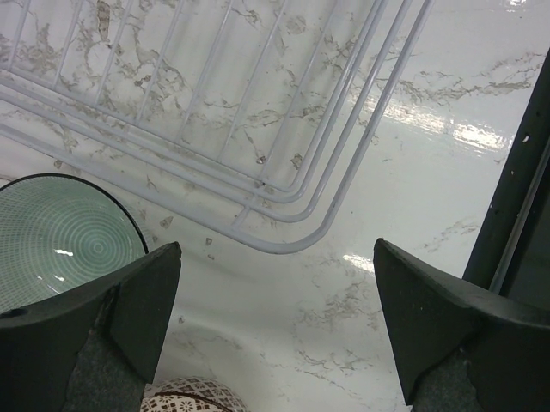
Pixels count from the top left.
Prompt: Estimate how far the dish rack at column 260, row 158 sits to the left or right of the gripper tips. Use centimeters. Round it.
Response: left by 1 cm

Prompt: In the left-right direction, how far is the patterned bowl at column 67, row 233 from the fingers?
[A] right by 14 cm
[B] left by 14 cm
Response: B

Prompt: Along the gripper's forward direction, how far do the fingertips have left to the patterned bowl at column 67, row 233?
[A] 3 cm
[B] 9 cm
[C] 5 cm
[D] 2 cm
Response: C

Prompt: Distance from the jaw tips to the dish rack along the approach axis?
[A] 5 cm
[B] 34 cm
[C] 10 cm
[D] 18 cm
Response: C

